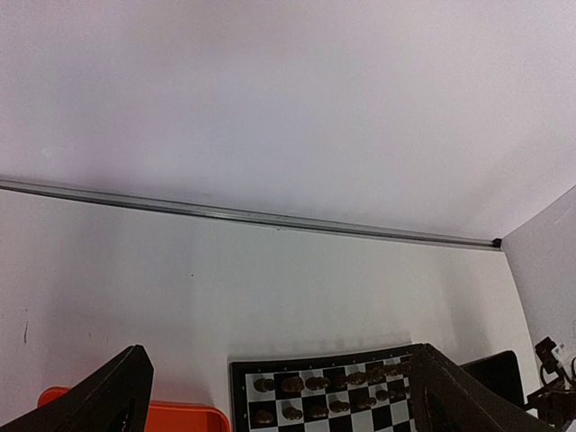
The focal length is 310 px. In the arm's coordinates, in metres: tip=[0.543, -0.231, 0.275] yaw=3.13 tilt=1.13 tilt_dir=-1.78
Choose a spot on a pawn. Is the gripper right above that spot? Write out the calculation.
Pawn: at (263, 384)
Spot straight below the gripper: (188, 391)
Error right in the picture ≈ 0.077 m
Error up in the picture ≈ 0.013 m
Picture right, in the arm's axes = (cos(yaw), sin(yaw)) = (cos(3.13), sin(3.13)) = (-1.000, 0.012)
Picture up, in the arm's axes = (-sin(yaw), cos(yaw)) = (-0.012, -1.000)
Move = error right · picture right + error up · picture up = 0.077 · (-1.000, 0.012) + 0.013 · (-0.012, -1.000) = (-0.077, -0.012) m
New position = tip + move = (0.543, -0.231) + (-0.077, -0.012) = (0.466, -0.243) m
Distance to move = √((-0.077)² + (-0.012)²) = 0.078 m
Lined up (within 0.02 m)? 0.078 ≥ 0.02, so no
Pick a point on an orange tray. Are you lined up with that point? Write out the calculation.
Orange tray: at (166, 416)
Spot straight below the gripper: (188, 391)
Error right in the picture ≈ -0.021 m
Error up in the picture ≈ -0.032 m
Picture right, in the arm's axes = (cos(yaw), sin(yaw)) = (cos(3.13), sin(3.13)) = (-1.000, 0.012)
Picture up, in the arm's axes = (-sin(yaw), cos(yaw)) = (-0.012, -1.000)
Move = error right · picture right + error up · picture up = -0.021 · (-1.000, 0.012) + (-0.032) · (-0.012, -1.000) = (0.021, 0.032) m
New position = tip + move = (0.543, -0.231) + (0.021, 0.032) = (0.564, -0.199) m
Distance to move = √(0.021² + 0.032²) = 0.038 m
Lined up (within 0.02 m)? 0.038 ≥ 0.02, so no
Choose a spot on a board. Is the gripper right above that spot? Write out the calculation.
Board: at (391, 414)
Spot straight below the gripper: (188, 391)
Error right in the picture ≈ 0.258 m
Error up in the picture ≈ -0.033 m
Picture right, in the arm's axes = (cos(yaw), sin(yaw)) = (cos(3.13), sin(3.13)) = (-1.000, 0.012)
Picture up, in the arm's axes = (-sin(yaw), cos(yaw)) = (-0.012, -1.000)
Move = error right · picture right + error up · picture up = 0.258 · (-1.000, 0.012) + (-0.033) · (-0.012, -1.000) = (-0.258, 0.036) m
New position = tip + move = (0.543, -0.231) + (-0.258, 0.036) = (0.285, -0.195) m
Distance to move = √((-0.258)² + 0.036²) = 0.260 m
Lined up (within 0.02 m)? 0.260 ≥ 0.02, so no
